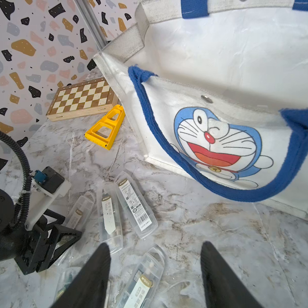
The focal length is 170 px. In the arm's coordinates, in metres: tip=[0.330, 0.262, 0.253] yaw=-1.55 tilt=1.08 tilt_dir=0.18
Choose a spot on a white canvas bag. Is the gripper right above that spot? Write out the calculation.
White canvas bag: pixel (259, 67)
Spot straight below the gripper: (195, 269)
Gap right in the picture ≈ 0.144 m
Gap up in the picture ≈ 0.252 m
Picture right, in the arm's axes = (cos(yaw), sin(yaw)) = (cos(-1.55), sin(-1.55)) = (0.021, -1.000)
Picture up, in the arm's axes = (-sin(yaw), cos(yaw)) = (1.000, 0.021)
Move = gap right × picture right + gap up × picture up = 0.144 × (0.021, -1.000) + 0.252 × (1.000, 0.021) = (0.255, -0.139) m
Goal = tip + move = (0.330, 0.262) + (0.255, -0.139) = (0.585, 0.123) m
Distance to move = √(0.255² + (-0.139)²) = 0.290 m
Lined up (within 0.02 m)? 0.290 ≥ 0.02, so no
